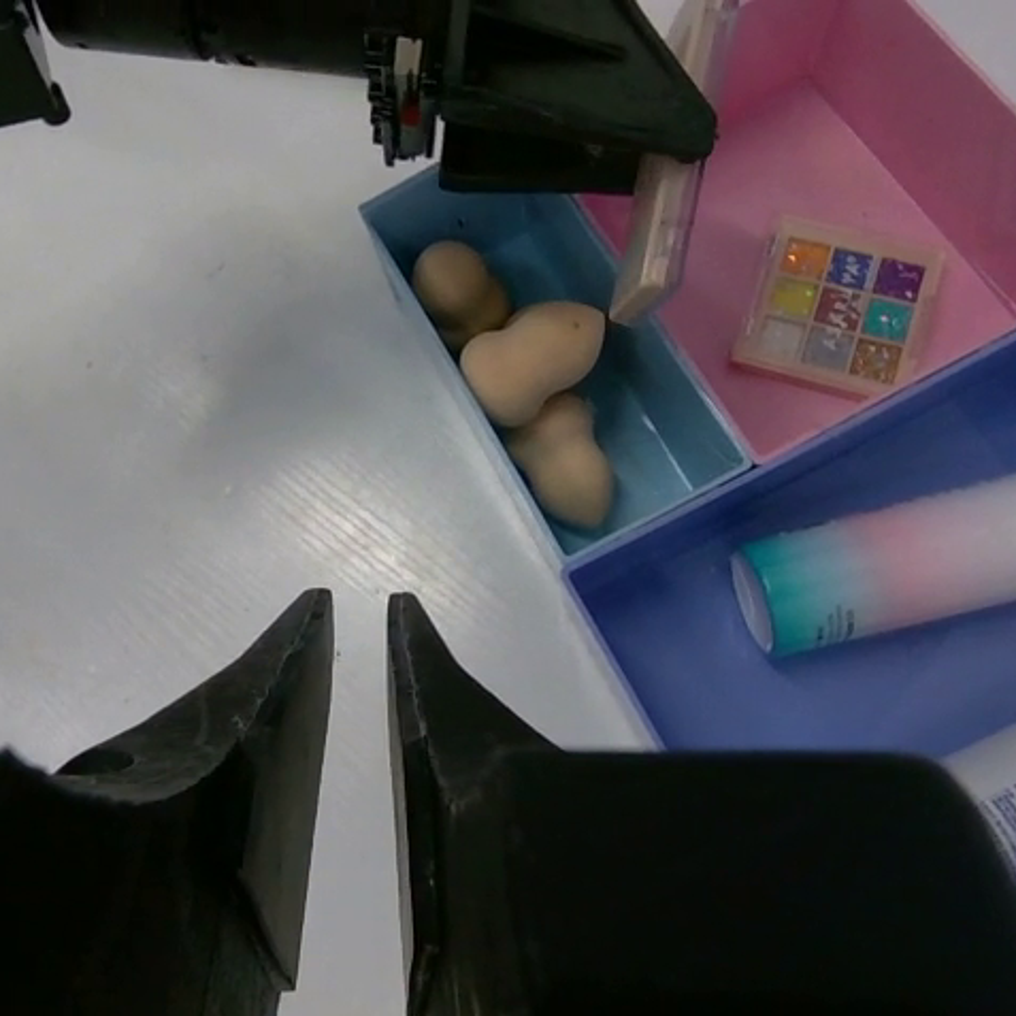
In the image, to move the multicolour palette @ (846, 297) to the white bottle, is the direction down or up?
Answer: down
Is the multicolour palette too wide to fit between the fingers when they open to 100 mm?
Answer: no
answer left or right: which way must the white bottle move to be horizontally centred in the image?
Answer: left
